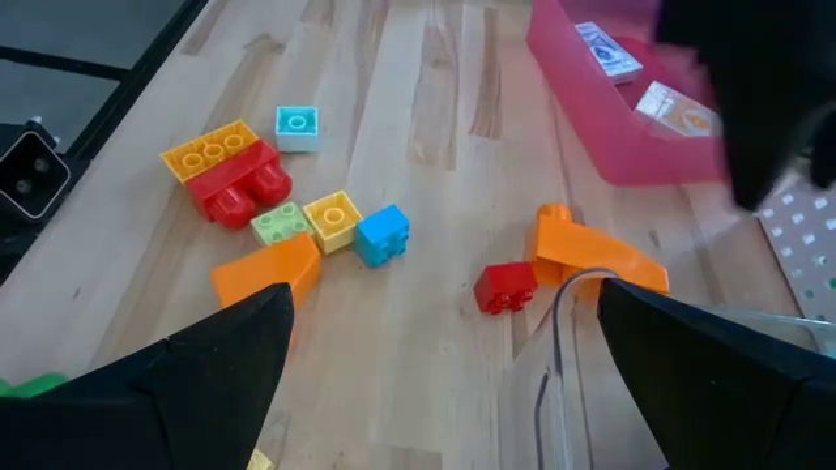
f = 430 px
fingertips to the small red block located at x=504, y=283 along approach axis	148mm
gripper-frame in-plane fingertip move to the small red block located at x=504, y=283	45mm to the right; 71mm down
